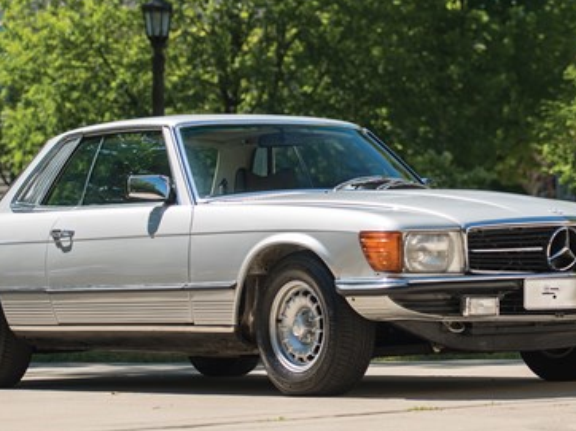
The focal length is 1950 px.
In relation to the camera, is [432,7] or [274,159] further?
[432,7]

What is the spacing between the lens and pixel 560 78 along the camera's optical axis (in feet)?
148

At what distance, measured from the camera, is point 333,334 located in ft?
35.4

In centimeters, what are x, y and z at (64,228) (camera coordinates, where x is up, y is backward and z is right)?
(-8, -1253, -143)

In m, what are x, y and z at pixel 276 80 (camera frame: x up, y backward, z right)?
(2.88, -41.45, -0.25)

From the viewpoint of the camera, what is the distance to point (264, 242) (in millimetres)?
11115

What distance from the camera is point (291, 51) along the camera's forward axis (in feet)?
137

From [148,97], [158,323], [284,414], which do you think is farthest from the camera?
[148,97]

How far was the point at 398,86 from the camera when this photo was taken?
41339 mm

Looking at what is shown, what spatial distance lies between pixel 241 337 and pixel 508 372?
2.70 meters

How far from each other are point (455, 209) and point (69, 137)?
335 cm

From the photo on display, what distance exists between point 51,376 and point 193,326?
2989 mm

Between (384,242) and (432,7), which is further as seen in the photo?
(432,7)

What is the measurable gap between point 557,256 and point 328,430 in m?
2.51

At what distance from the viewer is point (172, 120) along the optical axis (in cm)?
1247

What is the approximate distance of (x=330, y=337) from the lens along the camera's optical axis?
35.4 ft

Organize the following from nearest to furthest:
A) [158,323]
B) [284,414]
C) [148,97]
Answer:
1. [284,414]
2. [158,323]
3. [148,97]

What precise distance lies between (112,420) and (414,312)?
179 cm

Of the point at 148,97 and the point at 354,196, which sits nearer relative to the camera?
the point at 354,196

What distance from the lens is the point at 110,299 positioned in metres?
12.2

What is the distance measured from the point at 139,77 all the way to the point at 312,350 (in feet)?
103

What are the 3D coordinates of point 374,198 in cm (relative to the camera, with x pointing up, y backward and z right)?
(10, -1135, 51)

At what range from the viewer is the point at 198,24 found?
41638 mm
